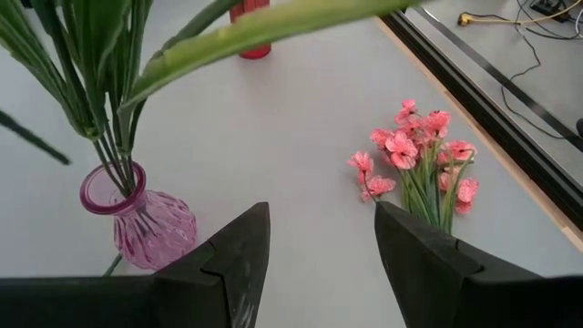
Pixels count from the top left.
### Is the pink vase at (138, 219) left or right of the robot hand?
left

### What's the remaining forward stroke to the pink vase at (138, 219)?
3.0 inches

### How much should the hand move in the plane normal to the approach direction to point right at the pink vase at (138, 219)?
left by 4.6 inches, then down by 1.8 inches

